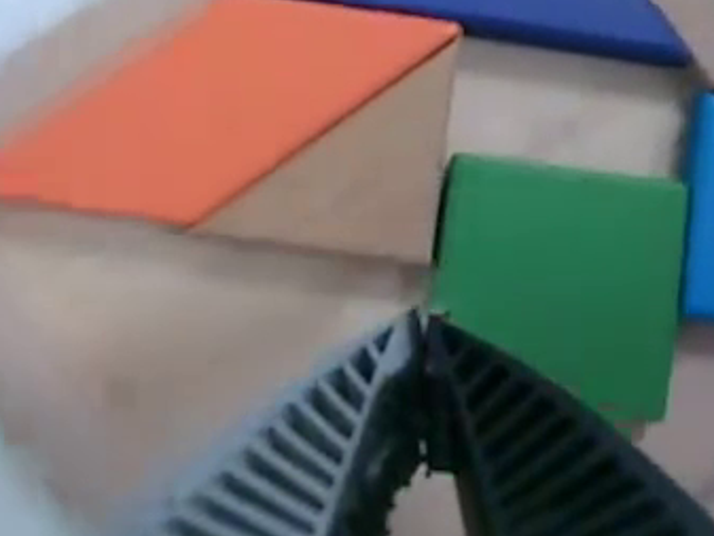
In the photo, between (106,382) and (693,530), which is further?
(106,382)

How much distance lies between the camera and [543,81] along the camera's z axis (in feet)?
0.468

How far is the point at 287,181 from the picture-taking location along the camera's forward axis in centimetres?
13.8

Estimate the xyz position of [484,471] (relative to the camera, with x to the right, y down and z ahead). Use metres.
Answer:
(0.013, 0.021, 0.100)

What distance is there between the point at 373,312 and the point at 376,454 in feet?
0.131

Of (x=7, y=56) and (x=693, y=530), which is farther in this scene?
(x=7, y=56)

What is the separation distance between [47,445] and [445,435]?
63 mm

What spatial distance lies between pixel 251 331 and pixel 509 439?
0.052m

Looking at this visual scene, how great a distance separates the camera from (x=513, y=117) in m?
0.143

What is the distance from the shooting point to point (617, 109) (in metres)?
0.142

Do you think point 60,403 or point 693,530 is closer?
point 693,530

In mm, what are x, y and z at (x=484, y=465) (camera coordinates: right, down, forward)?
(13, 20, 101)

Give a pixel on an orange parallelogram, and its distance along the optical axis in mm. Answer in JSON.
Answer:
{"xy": [202, 100], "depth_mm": 137}

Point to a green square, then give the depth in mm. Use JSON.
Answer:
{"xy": [566, 272], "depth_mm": 134}

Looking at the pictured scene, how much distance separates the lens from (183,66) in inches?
5.41

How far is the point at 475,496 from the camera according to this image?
0.331 ft

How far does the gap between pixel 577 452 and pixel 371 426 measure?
2.2 cm

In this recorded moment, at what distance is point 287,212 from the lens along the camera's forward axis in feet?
0.456

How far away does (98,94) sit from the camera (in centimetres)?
13.8
